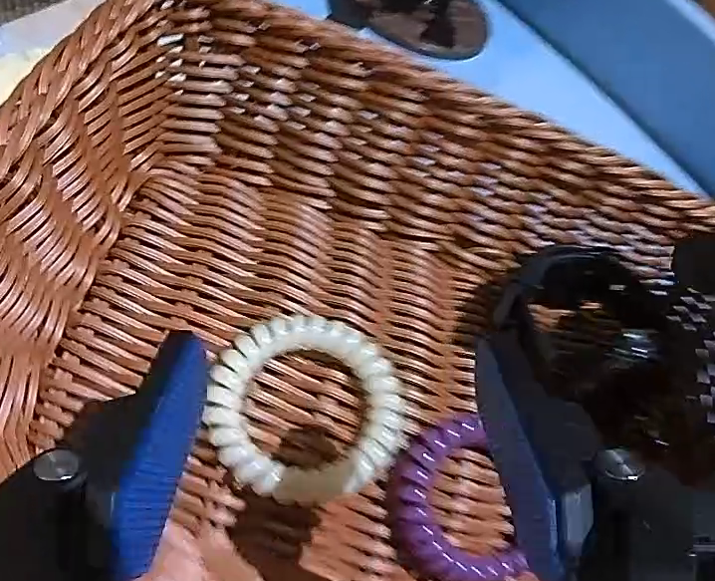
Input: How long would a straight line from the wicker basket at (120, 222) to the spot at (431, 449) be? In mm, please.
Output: 121
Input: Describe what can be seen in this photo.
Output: A gripper with two dark blue and black jaws reaches into a brown woven basket. Inside are a cream coiled ring and a purple coiled ring, with some dark, shiny items on the right. Beyond the basket there is a light blue surface with a dark, rounded object on it.
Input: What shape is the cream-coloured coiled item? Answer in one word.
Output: Ring
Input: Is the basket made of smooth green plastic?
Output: No, it's brown and woven.
